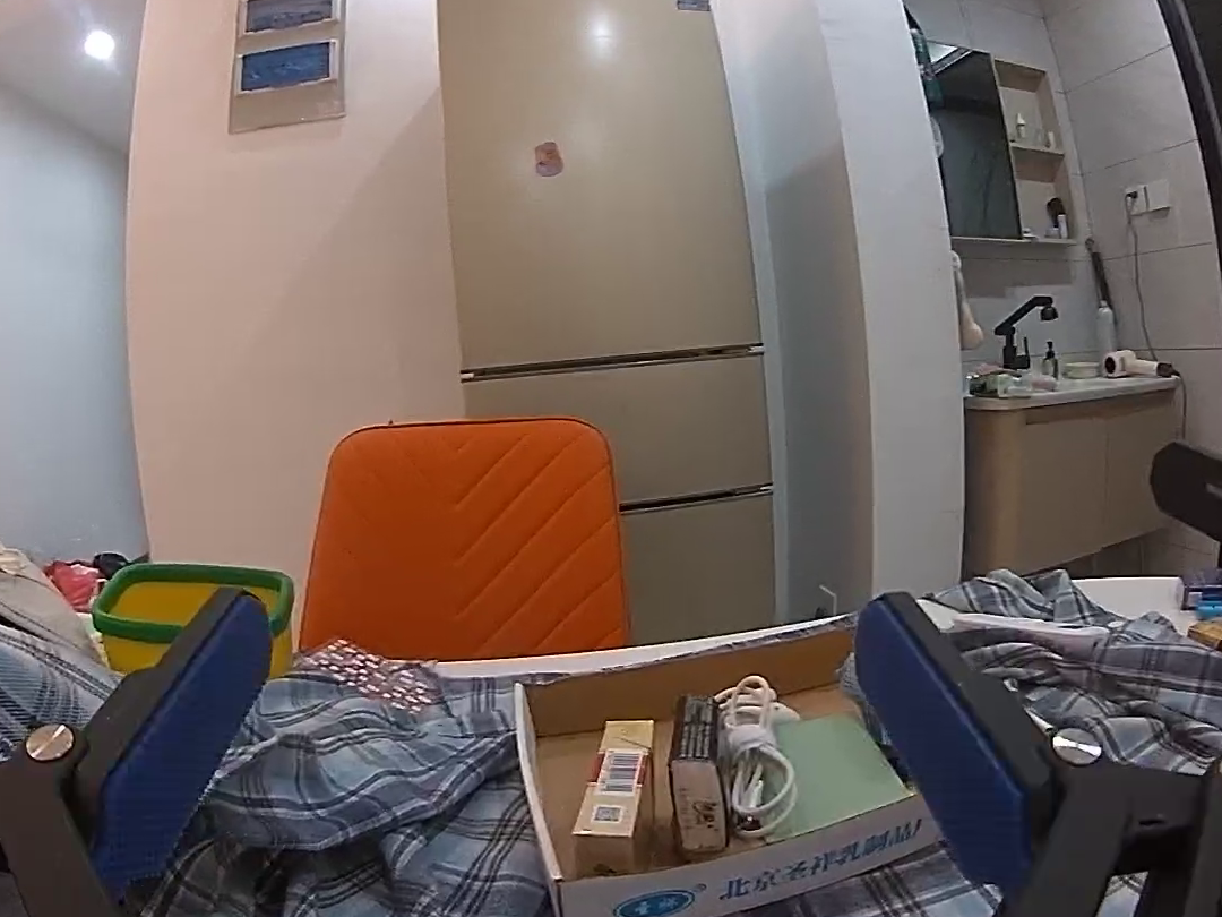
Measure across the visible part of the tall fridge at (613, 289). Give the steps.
Actual size ≈ 50.1 cm
Opposite edges: (458, 302), (754, 279)
Size in pixels = √((754 - 458)² + (302 - 279)²) = 297 px
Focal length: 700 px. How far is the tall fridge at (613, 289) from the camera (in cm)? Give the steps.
Distance from the camera = focal length × actual size / size in pixels = 700 × 50.1 / 297 = 118.1 cm
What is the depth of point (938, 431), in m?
1.26
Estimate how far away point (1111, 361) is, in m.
1.52
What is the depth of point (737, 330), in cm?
115.1
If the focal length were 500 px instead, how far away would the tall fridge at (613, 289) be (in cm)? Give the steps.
Distance from the camera = focal length × actual size / size in pixels = 500 × 50.1 / 297 = 84.3 cm
